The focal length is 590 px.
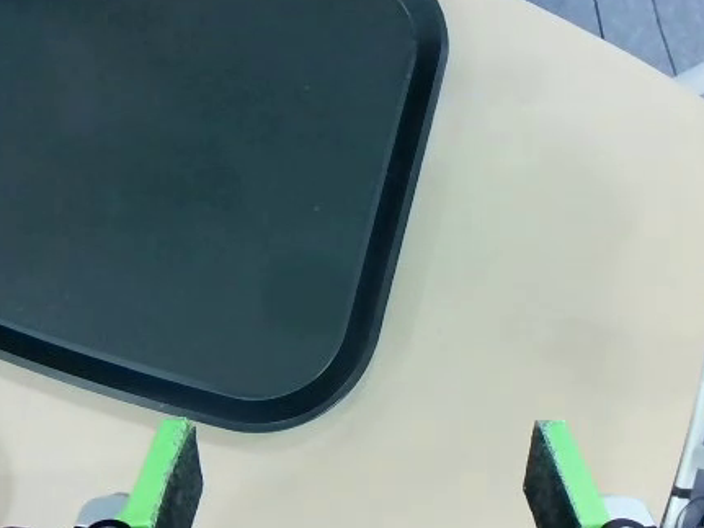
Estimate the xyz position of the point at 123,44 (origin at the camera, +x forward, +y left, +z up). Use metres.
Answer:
(0.280, 0.121, 0.114)

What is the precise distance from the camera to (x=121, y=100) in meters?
0.278

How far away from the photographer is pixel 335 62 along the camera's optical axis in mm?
301

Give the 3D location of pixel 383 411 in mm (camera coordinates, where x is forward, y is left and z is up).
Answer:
(298, -16, -76)

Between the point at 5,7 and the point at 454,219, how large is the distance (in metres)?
0.280

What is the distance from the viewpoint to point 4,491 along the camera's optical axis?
0.254m

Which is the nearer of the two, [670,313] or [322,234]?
[322,234]

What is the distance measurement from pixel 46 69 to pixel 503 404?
30.6 centimetres

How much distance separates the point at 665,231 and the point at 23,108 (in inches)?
15.15

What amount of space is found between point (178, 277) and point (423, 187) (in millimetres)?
135

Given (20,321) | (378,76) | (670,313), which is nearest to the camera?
(20,321)

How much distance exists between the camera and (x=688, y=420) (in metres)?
0.337

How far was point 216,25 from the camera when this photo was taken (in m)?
0.290

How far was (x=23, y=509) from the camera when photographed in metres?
0.256

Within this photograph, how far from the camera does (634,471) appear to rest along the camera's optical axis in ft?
1.071

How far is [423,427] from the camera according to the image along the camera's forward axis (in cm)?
30.1

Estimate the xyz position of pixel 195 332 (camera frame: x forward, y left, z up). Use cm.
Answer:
(27.8, 7.6, -3.3)

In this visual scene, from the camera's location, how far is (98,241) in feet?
0.890

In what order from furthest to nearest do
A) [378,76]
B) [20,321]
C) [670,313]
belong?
[670,313], [378,76], [20,321]

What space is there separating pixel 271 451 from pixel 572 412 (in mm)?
172

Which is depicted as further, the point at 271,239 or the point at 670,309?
the point at 670,309

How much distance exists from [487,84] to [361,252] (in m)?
0.124
